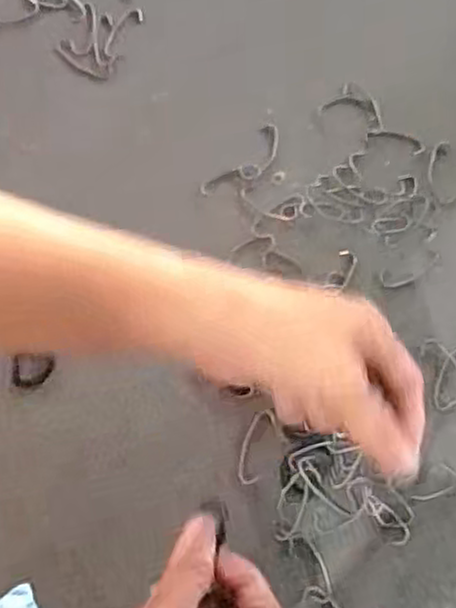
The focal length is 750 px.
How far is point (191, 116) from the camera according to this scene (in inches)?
17.66

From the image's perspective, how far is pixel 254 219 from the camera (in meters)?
0.439

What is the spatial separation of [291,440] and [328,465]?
0.024 meters

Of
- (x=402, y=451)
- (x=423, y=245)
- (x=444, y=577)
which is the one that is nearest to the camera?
(x=402, y=451)

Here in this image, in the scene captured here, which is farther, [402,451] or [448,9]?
[448,9]

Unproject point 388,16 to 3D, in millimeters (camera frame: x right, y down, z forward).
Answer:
(99, -177, 451)

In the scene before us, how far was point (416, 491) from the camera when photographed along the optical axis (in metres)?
0.398

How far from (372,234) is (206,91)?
132 millimetres

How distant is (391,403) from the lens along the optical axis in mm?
338

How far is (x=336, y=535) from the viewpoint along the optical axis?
39.4 cm

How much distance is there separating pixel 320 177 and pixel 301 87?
0.192 feet

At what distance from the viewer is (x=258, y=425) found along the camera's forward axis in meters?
0.409

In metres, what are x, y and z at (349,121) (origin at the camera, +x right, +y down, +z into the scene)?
(0.074, -0.111, 0.446)

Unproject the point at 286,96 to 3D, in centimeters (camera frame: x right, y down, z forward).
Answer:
(3.5, -12.5, 44.7)

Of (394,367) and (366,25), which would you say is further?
(366,25)

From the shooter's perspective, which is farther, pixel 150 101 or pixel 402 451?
pixel 150 101

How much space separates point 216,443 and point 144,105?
8.03 inches

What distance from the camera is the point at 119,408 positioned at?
1.380 feet

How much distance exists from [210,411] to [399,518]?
0.116 m

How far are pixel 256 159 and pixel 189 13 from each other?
3.98 inches

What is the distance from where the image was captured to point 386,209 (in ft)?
1.411

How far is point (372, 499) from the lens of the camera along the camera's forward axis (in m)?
0.396

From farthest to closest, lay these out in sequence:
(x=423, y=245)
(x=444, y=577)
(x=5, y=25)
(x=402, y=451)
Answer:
1. (x=5, y=25)
2. (x=423, y=245)
3. (x=444, y=577)
4. (x=402, y=451)
